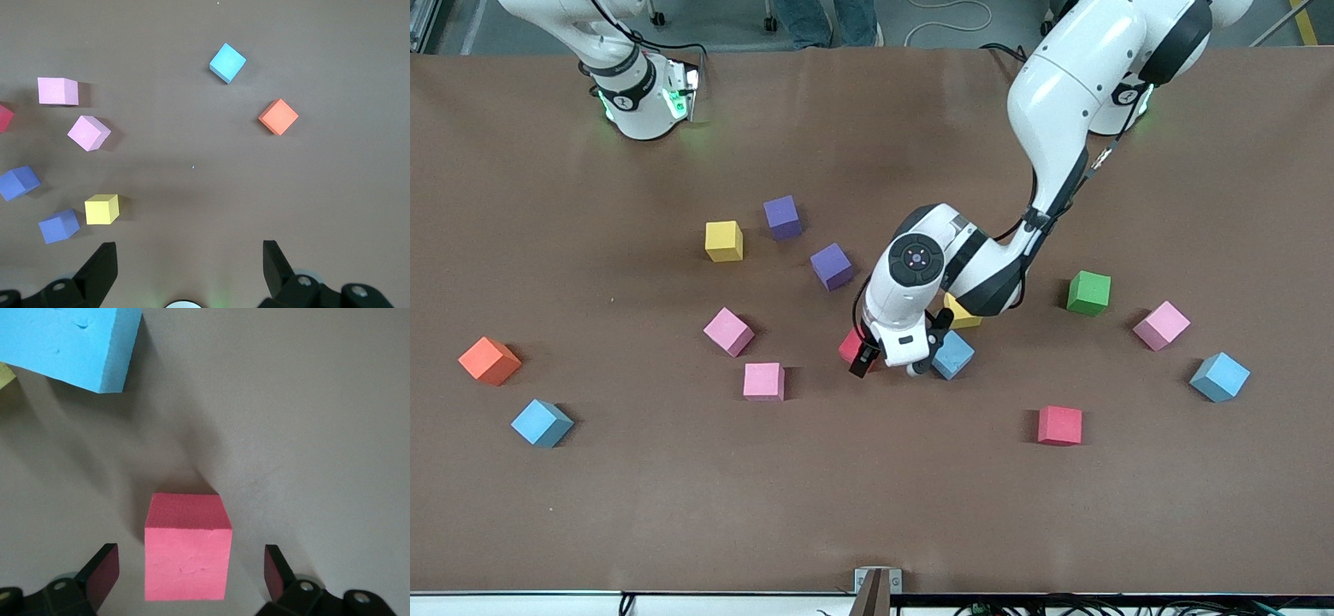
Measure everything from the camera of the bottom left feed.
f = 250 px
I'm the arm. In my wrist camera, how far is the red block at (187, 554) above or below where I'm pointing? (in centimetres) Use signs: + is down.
-0.6
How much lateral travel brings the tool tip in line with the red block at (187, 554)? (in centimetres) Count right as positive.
-0.2
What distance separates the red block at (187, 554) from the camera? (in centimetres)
15.6
